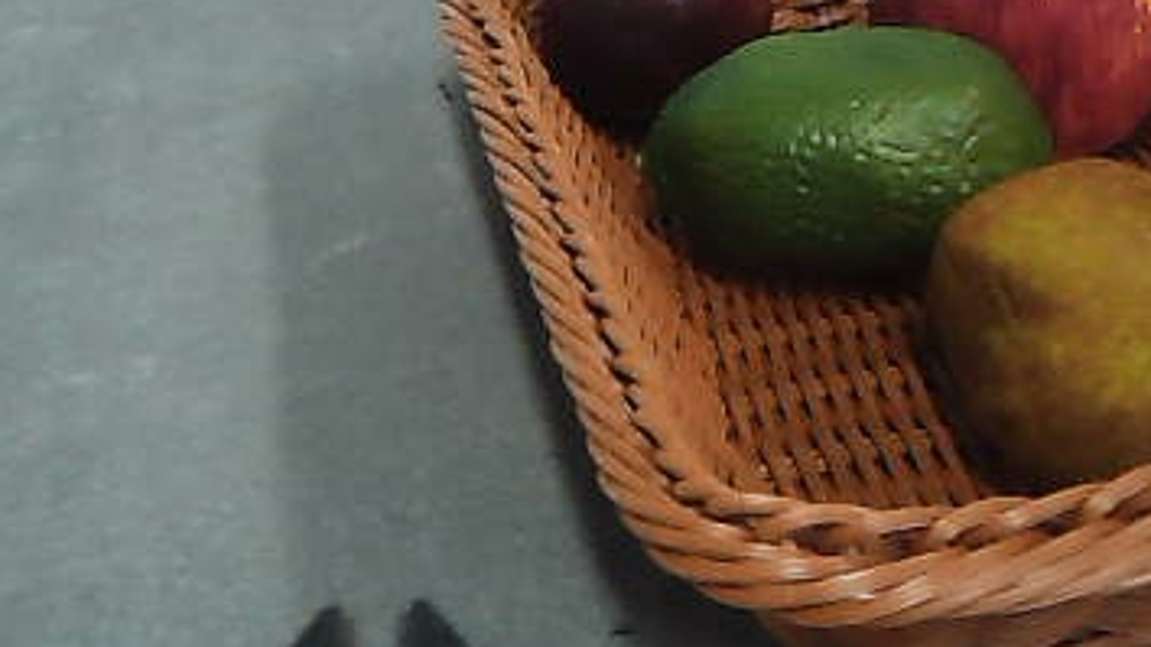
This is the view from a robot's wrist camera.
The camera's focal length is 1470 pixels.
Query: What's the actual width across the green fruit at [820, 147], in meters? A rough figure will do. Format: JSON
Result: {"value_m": 0.05}
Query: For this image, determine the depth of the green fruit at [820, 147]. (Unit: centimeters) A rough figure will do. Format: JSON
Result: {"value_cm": 31}
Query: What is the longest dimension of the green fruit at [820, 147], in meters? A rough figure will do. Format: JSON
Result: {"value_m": 0.09}
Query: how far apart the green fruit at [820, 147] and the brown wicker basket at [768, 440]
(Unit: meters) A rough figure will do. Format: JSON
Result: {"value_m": 0.06}
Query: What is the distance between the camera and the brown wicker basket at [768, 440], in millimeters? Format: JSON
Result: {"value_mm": 298}
